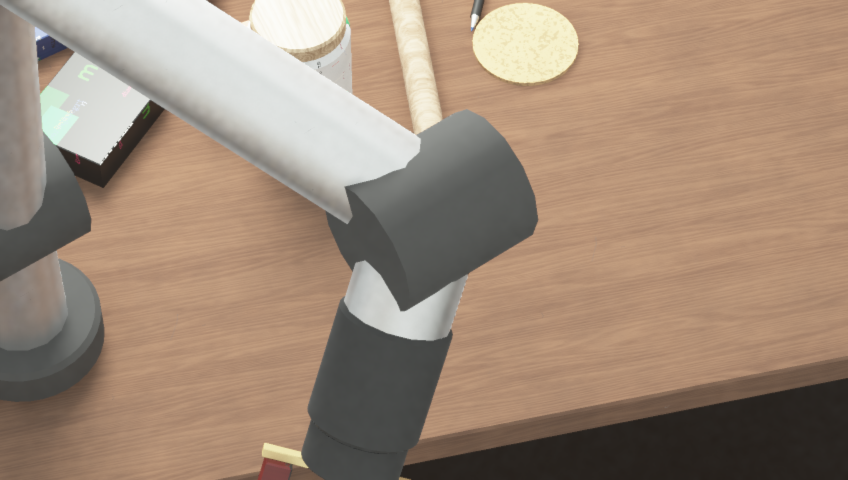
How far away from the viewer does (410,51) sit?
2.002m

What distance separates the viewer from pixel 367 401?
1.492 metres

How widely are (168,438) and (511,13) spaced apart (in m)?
0.485

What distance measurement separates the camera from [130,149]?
1965 millimetres

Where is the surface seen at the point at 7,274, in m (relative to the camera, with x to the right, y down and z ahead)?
(-0.287, 0.024, 1.718)

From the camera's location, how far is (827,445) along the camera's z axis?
2771 mm

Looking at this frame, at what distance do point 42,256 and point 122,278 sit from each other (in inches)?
6.73

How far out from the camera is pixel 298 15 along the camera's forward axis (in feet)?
6.121

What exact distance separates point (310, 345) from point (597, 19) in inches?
15.67

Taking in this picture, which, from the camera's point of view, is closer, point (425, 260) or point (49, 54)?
point (425, 260)

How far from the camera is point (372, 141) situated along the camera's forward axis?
1.450 m

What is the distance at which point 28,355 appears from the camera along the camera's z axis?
181.2 cm

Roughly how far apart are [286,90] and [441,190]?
10.7cm

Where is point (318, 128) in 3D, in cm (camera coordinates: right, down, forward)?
(-6.1, -6.5, 144.3)

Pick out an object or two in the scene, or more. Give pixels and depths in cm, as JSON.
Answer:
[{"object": "box", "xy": [94, 119], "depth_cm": 195.0}]

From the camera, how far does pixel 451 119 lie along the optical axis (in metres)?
1.484

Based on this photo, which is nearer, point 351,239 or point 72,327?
point 351,239

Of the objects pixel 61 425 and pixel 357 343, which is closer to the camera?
pixel 357 343
